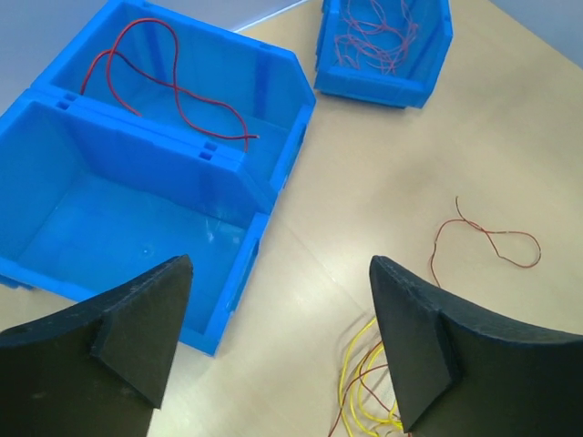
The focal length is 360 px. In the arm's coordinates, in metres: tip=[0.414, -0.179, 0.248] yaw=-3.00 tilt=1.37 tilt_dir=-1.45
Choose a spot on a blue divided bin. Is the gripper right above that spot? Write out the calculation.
Blue divided bin: at (233, 68)
Where the gripper would land: (263, 347)
Gap right in the picture ≈ -0.047 m
Gap up in the picture ≈ 0.288 m
Picture right, in the arm's axes = (cos(yaw), sin(yaw)) = (cos(-3.00), sin(-3.00)) = (-0.990, -0.141)
Picture up, in the arm's axes = (-sin(yaw), cos(yaw)) = (0.141, -0.990)
Move = gap right * picture right + gap up * picture up = -0.047 * (-0.990, -0.141) + 0.288 * (0.141, -0.990) = (0.087, -0.278) m
New position = tip + move = (0.414, -0.179) + (0.087, -0.278) = (0.501, -0.457) m
Distance to move = sqrt(0.087^2 + (-0.278)^2) = 0.291 m
Lined up (within 0.02 m)? 0.291 >= 0.02, so no
